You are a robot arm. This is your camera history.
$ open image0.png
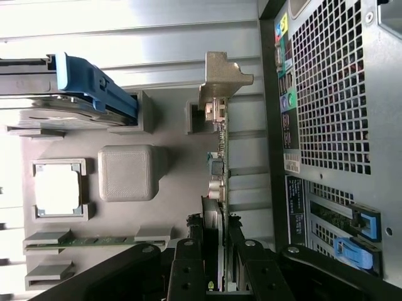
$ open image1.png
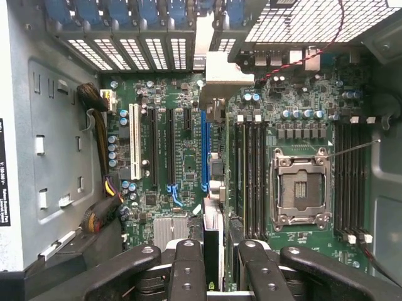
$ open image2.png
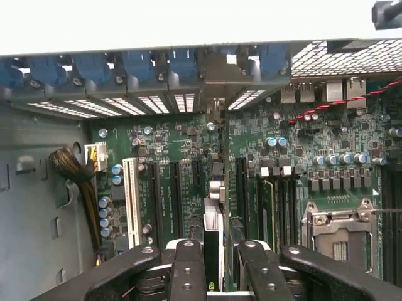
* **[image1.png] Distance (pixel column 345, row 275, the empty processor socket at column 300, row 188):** 228 mm
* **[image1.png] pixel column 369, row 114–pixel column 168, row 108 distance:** 246 mm
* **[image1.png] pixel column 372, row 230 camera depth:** 305 mm
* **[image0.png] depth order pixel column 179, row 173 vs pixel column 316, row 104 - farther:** pixel column 179, row 173
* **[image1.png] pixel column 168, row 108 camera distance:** 286 mm
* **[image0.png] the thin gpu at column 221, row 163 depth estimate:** 158 mm
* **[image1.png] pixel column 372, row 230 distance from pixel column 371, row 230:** 2 mm
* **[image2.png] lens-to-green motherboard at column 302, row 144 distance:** 236 mm
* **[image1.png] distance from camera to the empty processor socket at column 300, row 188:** 301 mm
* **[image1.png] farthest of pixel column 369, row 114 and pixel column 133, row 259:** pixel column 369, row 114
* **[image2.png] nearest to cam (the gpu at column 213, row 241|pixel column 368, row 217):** the gpu at column 213, row 241
